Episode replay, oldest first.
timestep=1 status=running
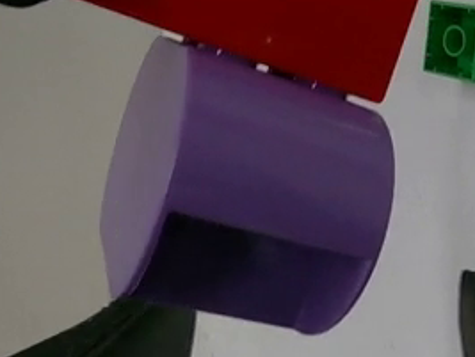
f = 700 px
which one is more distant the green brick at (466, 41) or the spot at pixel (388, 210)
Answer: the green brick at (466, 41)
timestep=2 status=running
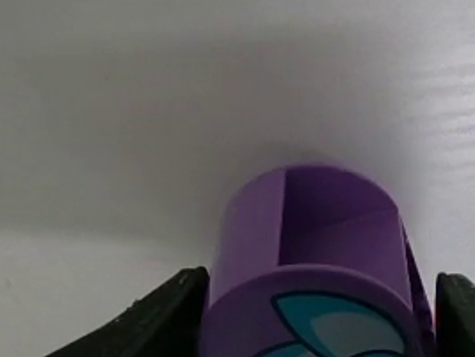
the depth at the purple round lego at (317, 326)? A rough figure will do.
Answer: 12 centimetres
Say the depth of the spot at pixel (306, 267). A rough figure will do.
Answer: 11 centimetres
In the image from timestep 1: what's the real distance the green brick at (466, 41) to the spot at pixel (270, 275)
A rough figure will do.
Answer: 22 centimetres
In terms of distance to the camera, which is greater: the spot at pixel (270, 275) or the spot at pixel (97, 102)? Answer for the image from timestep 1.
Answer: the spot at pixel (97, 102)
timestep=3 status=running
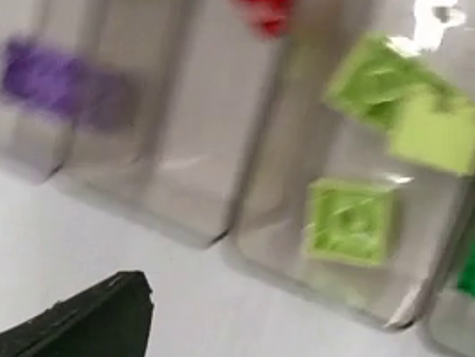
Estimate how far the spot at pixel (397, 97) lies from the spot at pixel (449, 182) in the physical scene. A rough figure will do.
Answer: 5 centimetres
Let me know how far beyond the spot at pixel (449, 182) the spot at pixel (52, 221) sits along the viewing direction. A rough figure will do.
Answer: 9 centimetres
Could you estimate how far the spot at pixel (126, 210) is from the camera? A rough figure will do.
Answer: 36 centimetres
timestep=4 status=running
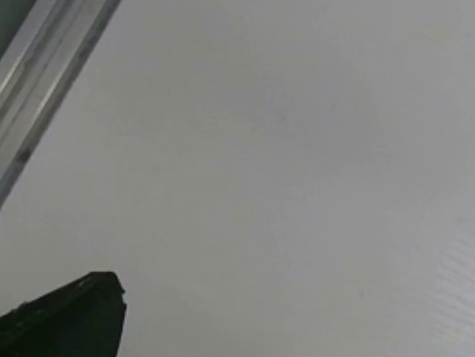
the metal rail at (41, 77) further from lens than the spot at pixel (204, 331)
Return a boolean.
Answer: true
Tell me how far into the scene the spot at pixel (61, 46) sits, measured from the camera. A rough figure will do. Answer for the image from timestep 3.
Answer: 36 centimetres
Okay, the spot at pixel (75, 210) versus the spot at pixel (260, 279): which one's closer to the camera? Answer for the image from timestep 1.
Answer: the spot at pixel (260, 279)
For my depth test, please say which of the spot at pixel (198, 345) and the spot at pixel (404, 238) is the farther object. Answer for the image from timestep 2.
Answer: the spot at pixel (404, 238)
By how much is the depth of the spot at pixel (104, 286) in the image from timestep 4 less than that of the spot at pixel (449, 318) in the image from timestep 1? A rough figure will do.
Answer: 20 centimetres
